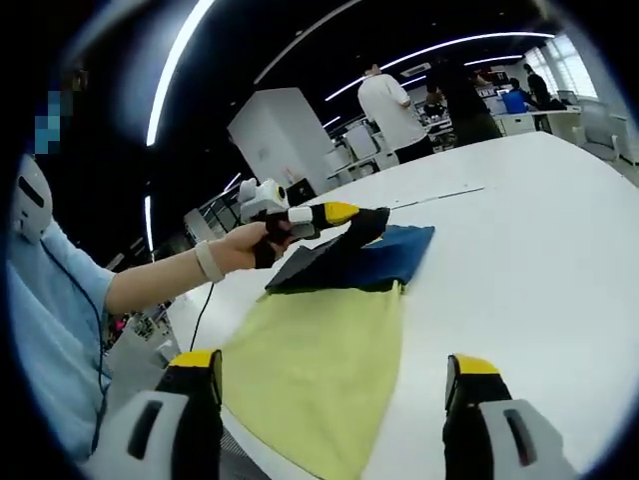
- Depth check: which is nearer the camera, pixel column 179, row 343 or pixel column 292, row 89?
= pixel column 179, row 343
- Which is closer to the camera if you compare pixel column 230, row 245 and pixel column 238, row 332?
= pixel column 230, row 245
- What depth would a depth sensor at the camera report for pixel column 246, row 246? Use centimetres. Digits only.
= 28.6
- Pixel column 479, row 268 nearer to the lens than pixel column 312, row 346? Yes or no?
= Yes.
